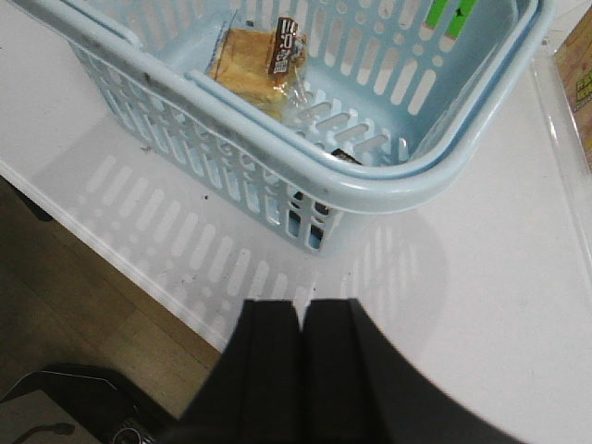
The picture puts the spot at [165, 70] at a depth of 228 millimeters.
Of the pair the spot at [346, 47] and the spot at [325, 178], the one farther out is the spot at [346, 47].
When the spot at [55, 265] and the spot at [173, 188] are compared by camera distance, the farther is the spot at [55, 265].
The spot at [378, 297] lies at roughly 381 millimeters from the camera.
